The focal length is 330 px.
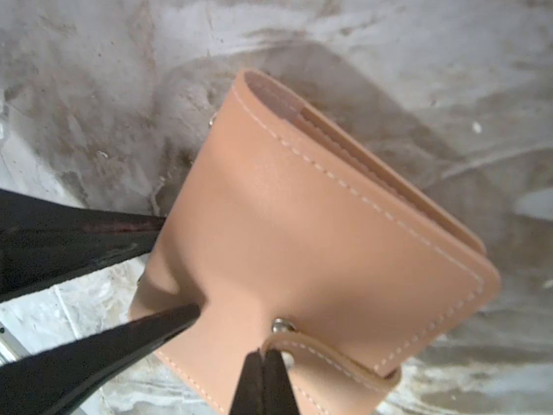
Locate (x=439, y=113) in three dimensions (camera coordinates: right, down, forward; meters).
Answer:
(0.039, -0.021, 0.079)

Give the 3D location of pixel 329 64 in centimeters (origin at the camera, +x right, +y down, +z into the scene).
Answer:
(1.4, -3.5, 8.4)

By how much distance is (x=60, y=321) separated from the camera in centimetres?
18.6

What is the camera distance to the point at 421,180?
0.284ft

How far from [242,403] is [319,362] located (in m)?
0.023

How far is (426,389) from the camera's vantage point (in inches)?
4.28

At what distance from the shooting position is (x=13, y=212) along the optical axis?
0.081 metres

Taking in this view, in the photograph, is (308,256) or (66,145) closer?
(308,256)

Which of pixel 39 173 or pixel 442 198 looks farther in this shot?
pixel 39 173

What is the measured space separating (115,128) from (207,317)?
0.239ft

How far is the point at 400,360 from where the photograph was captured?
84 millimetres

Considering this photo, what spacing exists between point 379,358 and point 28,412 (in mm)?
78

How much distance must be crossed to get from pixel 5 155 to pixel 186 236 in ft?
0.405

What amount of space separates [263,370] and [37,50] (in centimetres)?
13.6

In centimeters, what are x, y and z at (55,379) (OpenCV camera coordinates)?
(-4.9, 3.5, 7.4)

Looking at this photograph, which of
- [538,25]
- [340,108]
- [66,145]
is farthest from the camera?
[66,145]

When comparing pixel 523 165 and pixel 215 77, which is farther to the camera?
pixel 215 77

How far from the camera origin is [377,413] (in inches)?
4.69

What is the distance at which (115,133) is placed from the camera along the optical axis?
121mm

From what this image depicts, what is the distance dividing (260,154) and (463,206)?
5.3 centimetres

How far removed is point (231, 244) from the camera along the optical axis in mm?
89

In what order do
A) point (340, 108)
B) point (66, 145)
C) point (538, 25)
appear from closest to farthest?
point (538, 25), point (340, 108), point (66, 145)

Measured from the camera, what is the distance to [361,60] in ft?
0.267
